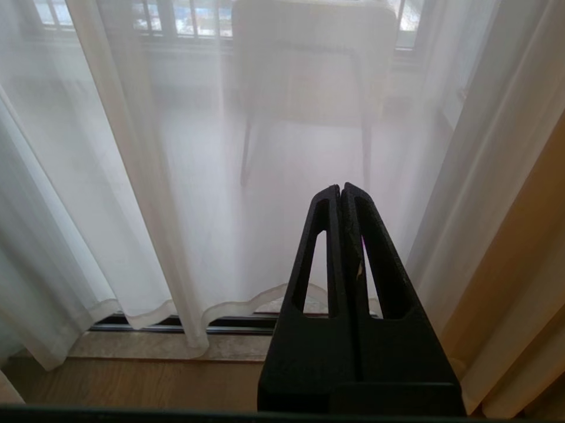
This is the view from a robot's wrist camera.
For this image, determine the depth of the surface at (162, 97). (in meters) Estimated at 0.595 meters.
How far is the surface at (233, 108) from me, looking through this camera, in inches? Somewhere near 25.0 inches.
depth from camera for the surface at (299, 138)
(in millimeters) 691 millimeters.
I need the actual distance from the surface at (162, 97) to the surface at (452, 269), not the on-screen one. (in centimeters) ~62.7 centimeters
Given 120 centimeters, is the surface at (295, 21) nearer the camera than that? yes
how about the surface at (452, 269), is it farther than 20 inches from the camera yes
